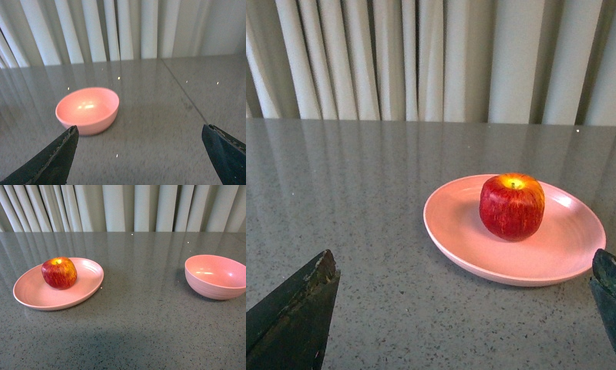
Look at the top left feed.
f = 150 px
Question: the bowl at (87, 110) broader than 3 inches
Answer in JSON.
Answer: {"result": true}

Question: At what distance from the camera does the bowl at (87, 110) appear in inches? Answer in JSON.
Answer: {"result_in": 15.2}

